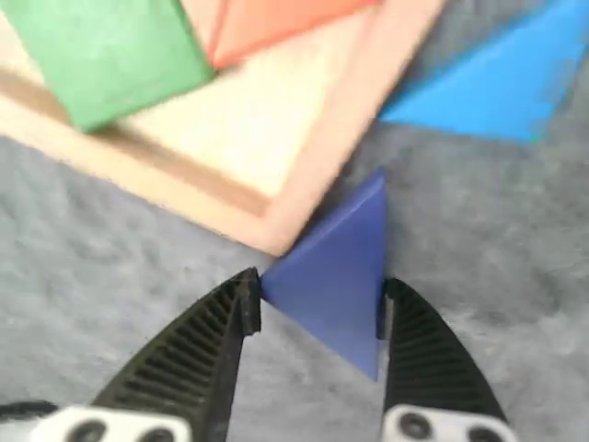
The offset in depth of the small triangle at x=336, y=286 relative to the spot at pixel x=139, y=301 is -2.7 cm.
